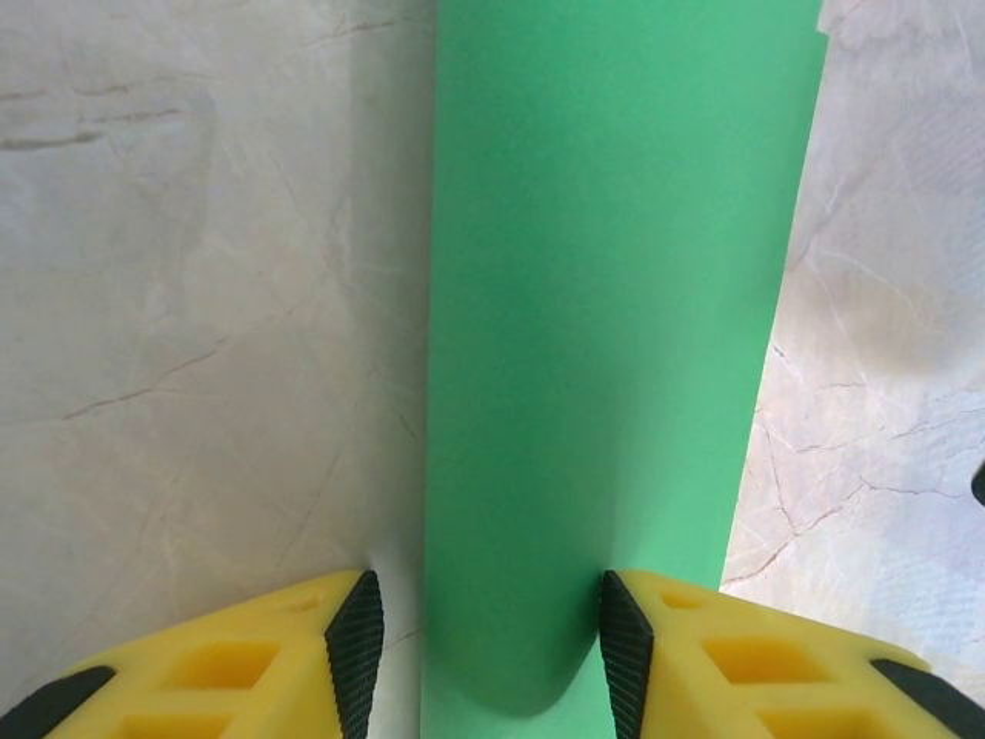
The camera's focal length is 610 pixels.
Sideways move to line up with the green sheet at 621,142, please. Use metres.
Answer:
right by 0.019
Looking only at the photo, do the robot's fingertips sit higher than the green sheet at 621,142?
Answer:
no
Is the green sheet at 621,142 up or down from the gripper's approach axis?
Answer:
up
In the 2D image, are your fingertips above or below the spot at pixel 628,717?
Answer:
above
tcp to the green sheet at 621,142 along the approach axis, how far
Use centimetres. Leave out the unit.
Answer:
2.6
